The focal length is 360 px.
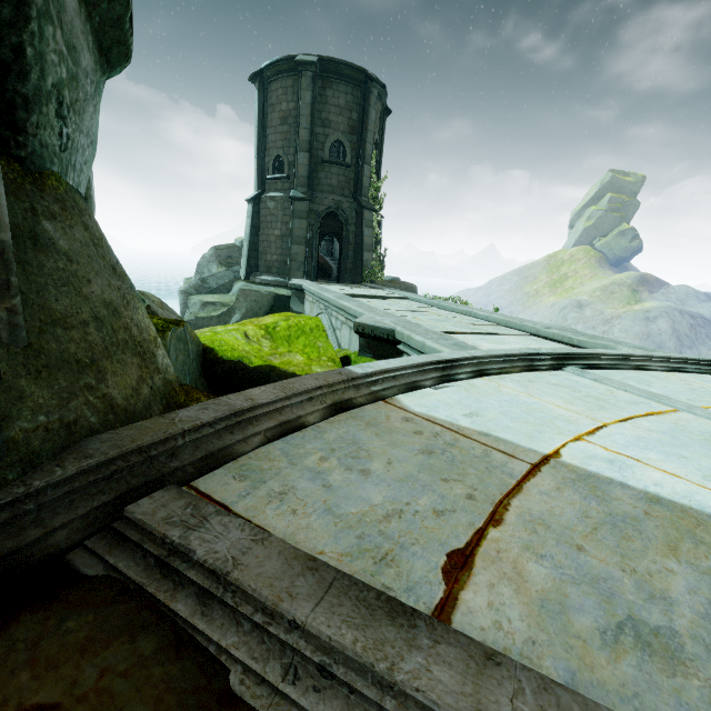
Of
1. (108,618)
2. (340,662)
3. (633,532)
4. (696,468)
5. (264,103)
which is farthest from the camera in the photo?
(264,103)

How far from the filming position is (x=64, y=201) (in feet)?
6.87

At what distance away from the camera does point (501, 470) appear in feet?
6.84

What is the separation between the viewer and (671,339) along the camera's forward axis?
36.8m

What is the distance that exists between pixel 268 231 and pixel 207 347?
15158 millimetres

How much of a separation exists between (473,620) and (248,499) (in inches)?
40.6

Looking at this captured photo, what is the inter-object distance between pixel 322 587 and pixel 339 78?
2033 centimetres

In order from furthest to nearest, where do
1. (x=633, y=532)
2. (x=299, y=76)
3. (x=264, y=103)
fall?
(x=264, y=103) → (x=299, y=76) → (x=633, y=532)

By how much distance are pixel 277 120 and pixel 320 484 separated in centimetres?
1991

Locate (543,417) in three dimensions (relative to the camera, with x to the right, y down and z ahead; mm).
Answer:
(1564, 512, 2953)

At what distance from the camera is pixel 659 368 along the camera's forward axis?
4.98 meters

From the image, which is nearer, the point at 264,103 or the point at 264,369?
the point at 264,369

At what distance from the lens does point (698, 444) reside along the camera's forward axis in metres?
2.67

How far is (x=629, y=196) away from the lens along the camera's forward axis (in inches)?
2451

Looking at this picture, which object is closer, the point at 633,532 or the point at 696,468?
the point at 633,532

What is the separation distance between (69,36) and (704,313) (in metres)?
56.8

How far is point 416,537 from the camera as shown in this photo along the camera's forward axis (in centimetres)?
151

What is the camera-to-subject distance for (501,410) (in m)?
3.02

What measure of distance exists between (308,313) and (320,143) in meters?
9.00

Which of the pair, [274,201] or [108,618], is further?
[274,201]

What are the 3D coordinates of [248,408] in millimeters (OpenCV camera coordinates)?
(-670, 330, 2221)

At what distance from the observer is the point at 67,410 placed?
1655 mm

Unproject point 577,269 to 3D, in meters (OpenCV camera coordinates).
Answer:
(36.18, -14.05, 58.03)
